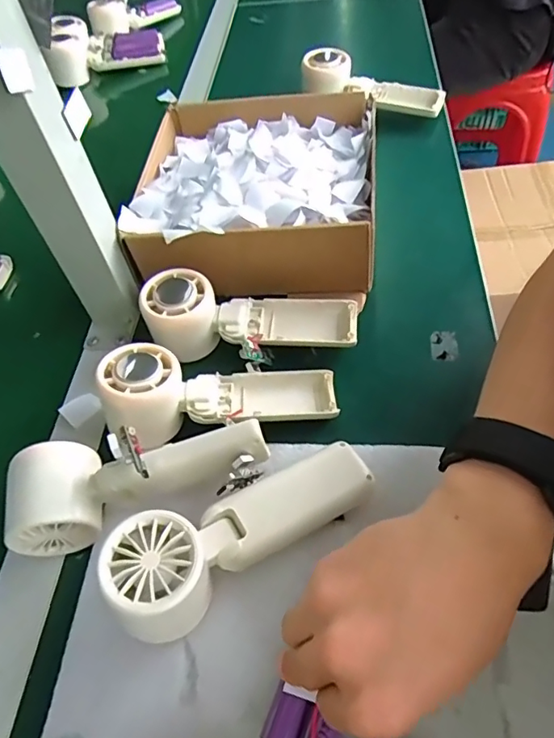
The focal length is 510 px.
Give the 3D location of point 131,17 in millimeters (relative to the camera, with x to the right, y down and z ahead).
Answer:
(-232, -560, 818)

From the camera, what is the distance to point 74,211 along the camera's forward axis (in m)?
0.361

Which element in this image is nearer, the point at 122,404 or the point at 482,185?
the point at 122,404

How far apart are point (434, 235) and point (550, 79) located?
1060mm

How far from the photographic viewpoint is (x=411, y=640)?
189mm

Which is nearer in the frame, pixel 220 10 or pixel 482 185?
pixel 220 10

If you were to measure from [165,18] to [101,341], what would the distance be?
69.9 cm

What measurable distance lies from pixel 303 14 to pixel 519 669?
3.257 feet

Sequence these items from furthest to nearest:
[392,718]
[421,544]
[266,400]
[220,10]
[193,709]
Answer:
[220,10]
[266,400]
[193,709]
[421,544]
[392,718]

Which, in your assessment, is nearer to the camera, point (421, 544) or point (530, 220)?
point (421, 544)

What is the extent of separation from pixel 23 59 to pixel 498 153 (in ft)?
5.805

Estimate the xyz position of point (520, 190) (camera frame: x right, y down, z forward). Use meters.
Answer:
(0.534, -0.390, 1.126)

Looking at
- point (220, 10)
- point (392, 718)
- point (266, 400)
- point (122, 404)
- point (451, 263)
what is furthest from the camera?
point (220, 10)

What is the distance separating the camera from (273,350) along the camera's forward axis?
40.5 centimetres

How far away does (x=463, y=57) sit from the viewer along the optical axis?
3.681 ft

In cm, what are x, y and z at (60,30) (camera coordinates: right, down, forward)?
(-30.2, -47.3, 71.8)

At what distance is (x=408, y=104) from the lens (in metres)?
0.583

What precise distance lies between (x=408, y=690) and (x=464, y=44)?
1259 mm

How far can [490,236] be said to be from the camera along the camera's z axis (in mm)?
1079

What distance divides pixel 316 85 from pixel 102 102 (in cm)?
37.1

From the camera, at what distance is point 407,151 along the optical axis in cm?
54.4

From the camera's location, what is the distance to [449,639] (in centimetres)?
19.0

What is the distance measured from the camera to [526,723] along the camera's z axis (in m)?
0.250
